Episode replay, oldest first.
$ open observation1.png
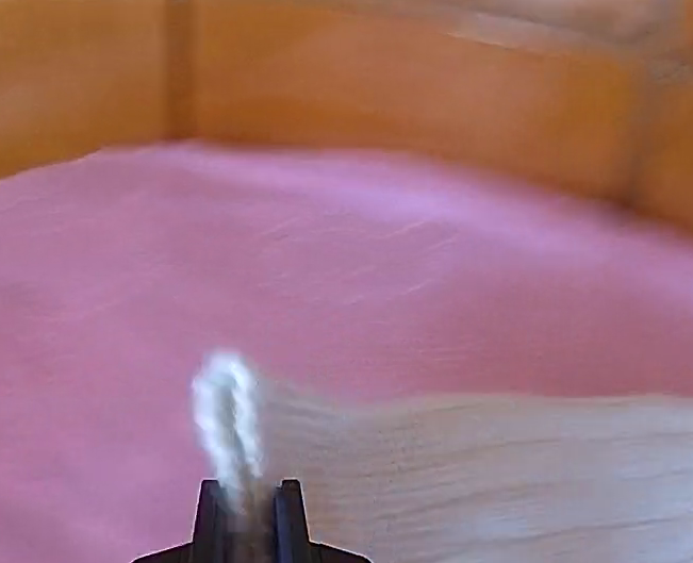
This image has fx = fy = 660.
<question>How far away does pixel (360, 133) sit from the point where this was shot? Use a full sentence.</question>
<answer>The range from the camera to pixel (360, 133) is 49.5 centimetres.</answer>
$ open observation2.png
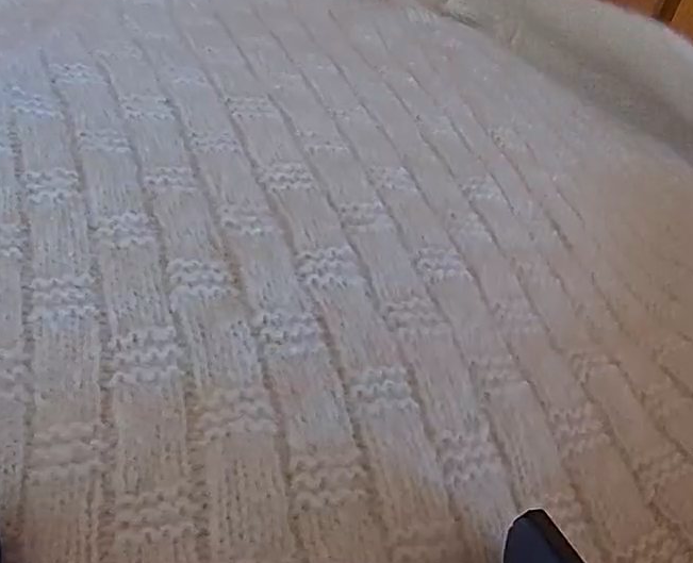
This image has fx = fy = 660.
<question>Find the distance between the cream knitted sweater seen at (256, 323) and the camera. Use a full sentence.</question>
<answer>The cream knitted sweater seen at (256, 323) is at a depth of 14.1 centimetres.</answer>
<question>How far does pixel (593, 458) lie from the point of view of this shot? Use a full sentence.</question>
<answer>Along the camera's viewing axis, pixel (593, 458) is 13.8 centimetres out.</answer>
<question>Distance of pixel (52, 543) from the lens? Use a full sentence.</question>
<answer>Pixel (52, 543) is at a depth of 9.7 centimetres.</answer>
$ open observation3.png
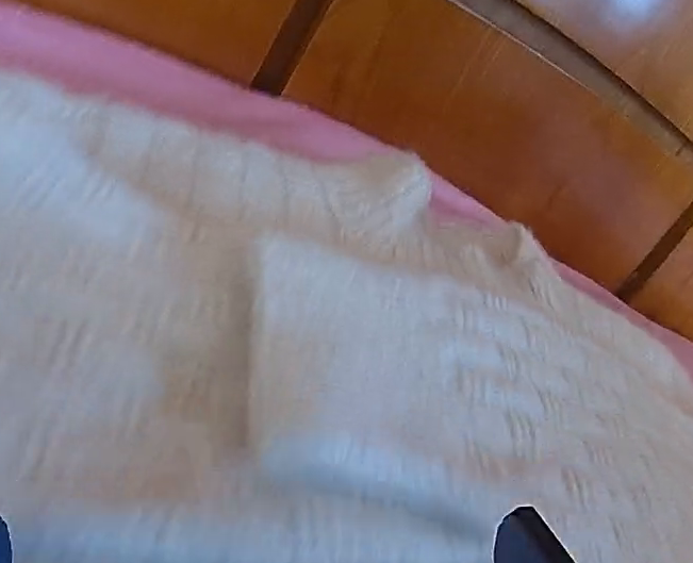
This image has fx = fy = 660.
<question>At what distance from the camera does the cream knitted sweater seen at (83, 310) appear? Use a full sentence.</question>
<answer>Seen from the camera, the cream knitted sweater seen at (83, 310) lies at a depth of 14.9 centimetres.</answer>
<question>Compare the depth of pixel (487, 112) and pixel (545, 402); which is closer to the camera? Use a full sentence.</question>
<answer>When pixel (487, 112) and pixel (545, 402) are compared by distance to the camera, the closer is pixel (545, 402).</answer>
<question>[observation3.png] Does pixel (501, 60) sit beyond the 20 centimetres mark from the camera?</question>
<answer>Yes</answer>
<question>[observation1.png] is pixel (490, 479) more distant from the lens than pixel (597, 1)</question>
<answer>No</answer>
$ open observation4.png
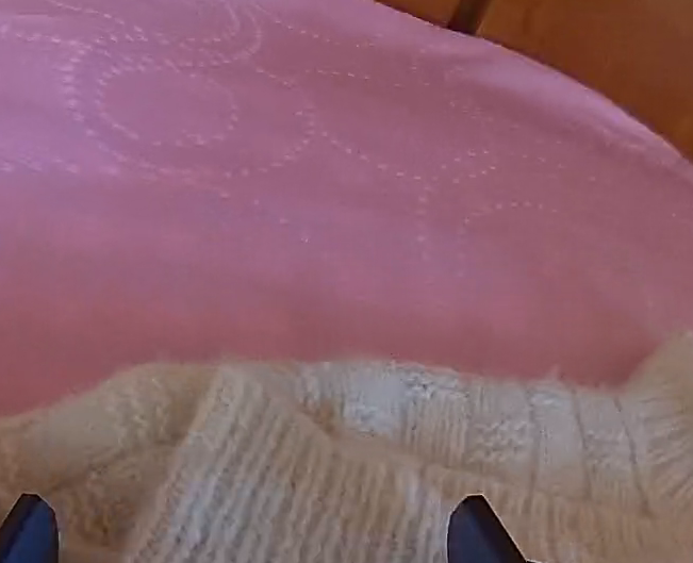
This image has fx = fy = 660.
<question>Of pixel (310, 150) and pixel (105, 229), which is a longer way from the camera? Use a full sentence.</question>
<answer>Between pixel (310, 150) and pixel (105, 229), the object deeper in the scene is pixel (310, 150).</answer>
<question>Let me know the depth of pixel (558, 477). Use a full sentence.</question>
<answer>The z-distance from the camera to pixel (558, 477) is 17.1 centimetres.</answer>
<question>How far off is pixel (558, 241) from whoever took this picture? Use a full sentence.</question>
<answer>Pixel (558, 241) sits 28.0 centimetres from the camera.</answer>
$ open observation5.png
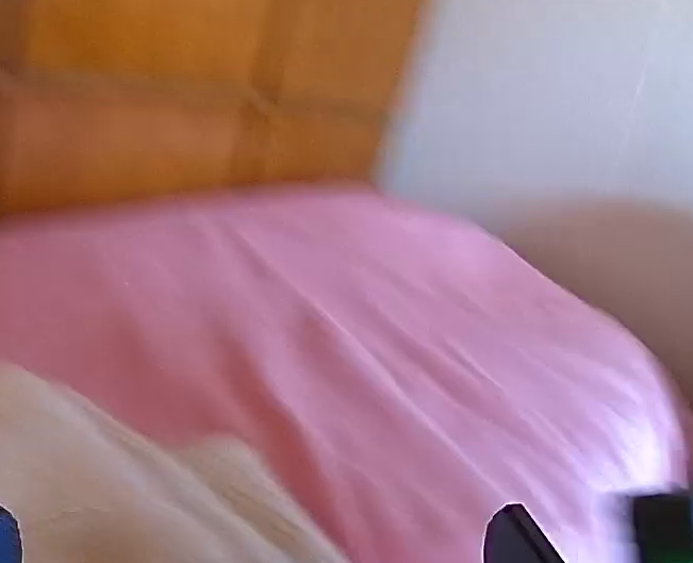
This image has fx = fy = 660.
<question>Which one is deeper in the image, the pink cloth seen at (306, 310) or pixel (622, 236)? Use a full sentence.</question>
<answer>Of pixel (622, 236) and the pink cloth seen at (306, 310), the more remote from the camera is pixel (622, 236).</answer>
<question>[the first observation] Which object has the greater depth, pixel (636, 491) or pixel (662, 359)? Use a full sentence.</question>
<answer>Given pixel (636, 491) and pixel (662, 359), the farther one from the lens is pixel (662, 359).</answer>
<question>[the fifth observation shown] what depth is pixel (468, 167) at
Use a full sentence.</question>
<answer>The depth of pixel (468, 167) is 111.5 centimetres.</answer>
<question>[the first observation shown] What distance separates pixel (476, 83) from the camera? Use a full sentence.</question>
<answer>The distance between the lens and pixel (476, 83) is 44.4 centimetres.</answer>
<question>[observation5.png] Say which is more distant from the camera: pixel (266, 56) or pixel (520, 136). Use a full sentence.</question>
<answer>Between pixel (266, 56) and pixel (520, 136), the object deeper in the scene is pixel (520, 136).</answer>
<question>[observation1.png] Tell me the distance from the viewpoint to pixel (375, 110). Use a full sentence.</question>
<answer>From where the picture was taken, pixel (375, 110) is about 48.2 centimetres away.</answer>
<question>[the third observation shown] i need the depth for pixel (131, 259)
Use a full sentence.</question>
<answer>Pixel (131, 259) has a depth from the camera of 17.3 centimetres.</answer>
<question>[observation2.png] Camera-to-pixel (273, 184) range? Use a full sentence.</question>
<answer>Pixel (273, 184) appears at a camera distance of 17.9 centimetres.</answer>
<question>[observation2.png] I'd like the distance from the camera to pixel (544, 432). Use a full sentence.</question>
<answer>From the lens, pixel (544, 432) is about 14.0 centimetres away.</answer>
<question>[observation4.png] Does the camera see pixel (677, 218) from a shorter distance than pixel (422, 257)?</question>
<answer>No</answer>
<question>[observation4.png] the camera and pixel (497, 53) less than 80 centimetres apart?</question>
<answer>Yes</answer>
